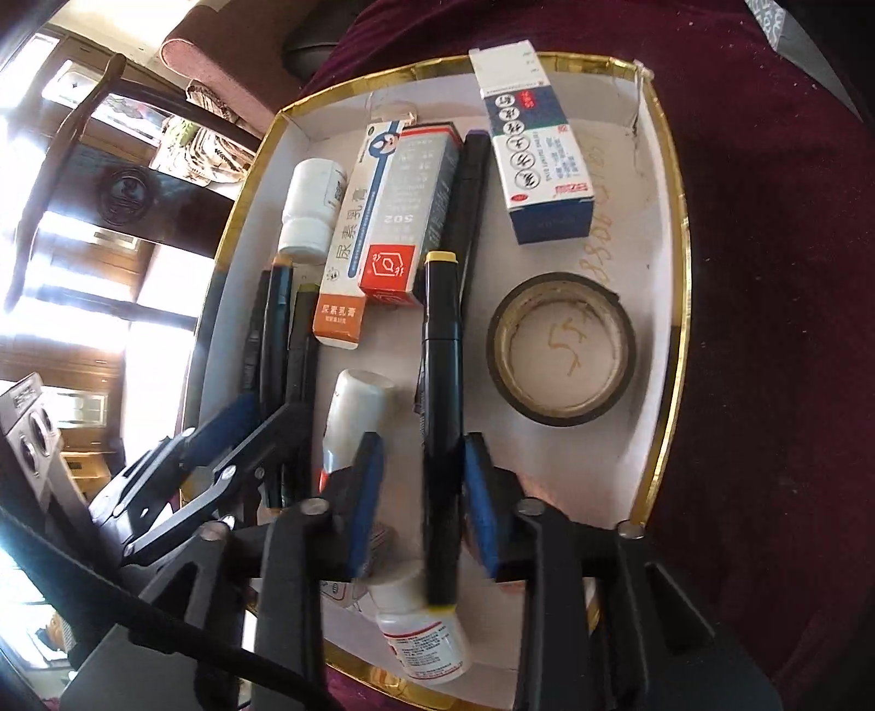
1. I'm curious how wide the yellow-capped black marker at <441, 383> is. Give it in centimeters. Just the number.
1.4
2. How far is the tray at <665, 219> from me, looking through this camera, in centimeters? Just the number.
9.7
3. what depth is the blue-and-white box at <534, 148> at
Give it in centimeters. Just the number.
10.5
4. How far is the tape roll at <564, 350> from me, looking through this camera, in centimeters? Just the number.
12.5
